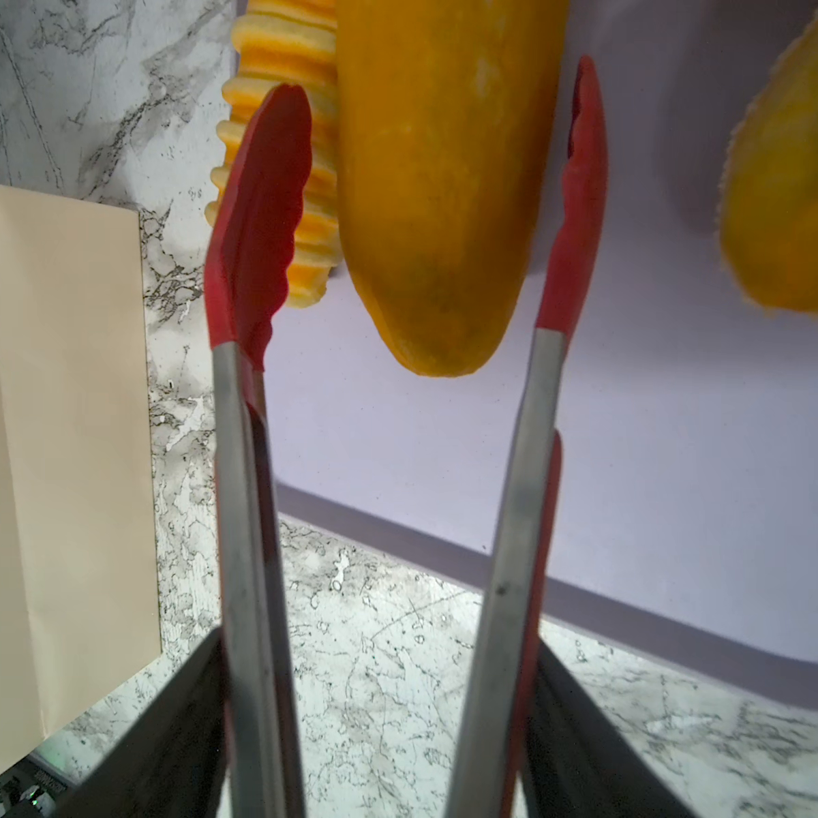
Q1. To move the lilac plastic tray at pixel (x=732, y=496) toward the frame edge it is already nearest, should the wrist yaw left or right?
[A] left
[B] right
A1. [A] left

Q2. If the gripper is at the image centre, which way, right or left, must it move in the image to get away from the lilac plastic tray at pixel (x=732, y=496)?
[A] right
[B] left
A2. [B] left

